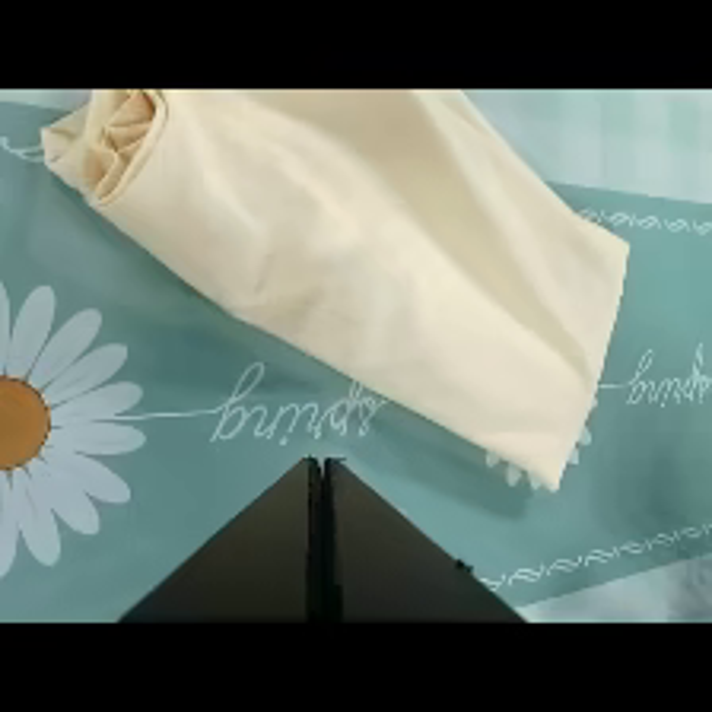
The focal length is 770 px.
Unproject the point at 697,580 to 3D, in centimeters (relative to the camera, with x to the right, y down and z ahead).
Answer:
(28.2, 16.3, 58.8)

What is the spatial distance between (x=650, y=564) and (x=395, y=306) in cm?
32.5

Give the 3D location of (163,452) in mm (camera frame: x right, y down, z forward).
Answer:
(-78, 39, 356)

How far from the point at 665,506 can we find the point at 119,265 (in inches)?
17.23

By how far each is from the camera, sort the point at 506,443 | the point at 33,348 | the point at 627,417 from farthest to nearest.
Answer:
1. the point at 627,417
2. the point at 506,443
3. the point at 33,348

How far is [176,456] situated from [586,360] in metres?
0.241

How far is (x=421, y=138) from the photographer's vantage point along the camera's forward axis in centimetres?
39.5

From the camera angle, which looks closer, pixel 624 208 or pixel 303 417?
pixel 303 417

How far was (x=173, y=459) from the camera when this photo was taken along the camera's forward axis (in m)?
0.358

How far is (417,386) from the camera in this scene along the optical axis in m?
0.390

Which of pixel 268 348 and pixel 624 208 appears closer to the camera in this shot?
pixel 268 348

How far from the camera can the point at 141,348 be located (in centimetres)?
35.2

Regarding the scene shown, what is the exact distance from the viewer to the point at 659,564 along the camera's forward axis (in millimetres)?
562

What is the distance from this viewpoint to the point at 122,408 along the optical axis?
346 mm

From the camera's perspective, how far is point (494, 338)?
0.401m

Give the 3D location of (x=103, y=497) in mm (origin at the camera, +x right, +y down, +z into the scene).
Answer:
(-101, 57, 339)

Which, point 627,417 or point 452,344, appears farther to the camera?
point 627,417

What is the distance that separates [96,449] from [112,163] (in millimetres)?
124

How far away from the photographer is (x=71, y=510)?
1.087 ft

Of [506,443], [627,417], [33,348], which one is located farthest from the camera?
[627,417]

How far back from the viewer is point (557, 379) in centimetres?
43.0

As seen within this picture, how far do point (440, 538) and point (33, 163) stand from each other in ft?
0.963

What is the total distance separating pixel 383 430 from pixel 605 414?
19.6 cm
